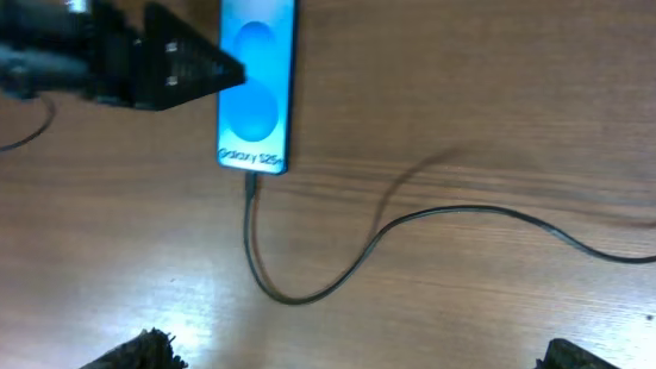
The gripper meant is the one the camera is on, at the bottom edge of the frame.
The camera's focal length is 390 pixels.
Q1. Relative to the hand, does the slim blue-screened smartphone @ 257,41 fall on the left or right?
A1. Left

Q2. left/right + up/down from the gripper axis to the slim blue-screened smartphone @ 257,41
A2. Left: 9.3 centimeters and up: 6.9 centimeters

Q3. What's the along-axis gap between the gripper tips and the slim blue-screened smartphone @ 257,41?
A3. About 30.0 centimeters

